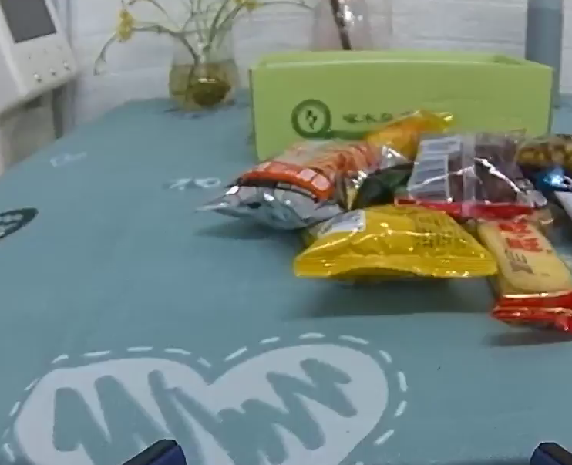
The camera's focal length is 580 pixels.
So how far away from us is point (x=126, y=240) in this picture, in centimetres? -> Approximately 38.6 centimetres
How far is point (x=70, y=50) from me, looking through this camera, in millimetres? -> Approximately 949 millimetres
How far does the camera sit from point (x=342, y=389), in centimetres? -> Approximately 22.2 centimetres
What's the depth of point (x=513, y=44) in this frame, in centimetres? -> Approximately 93.8 centimetres
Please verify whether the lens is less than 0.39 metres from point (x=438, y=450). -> Yes
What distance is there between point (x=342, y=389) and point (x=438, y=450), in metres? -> Approximately 0.050 metres
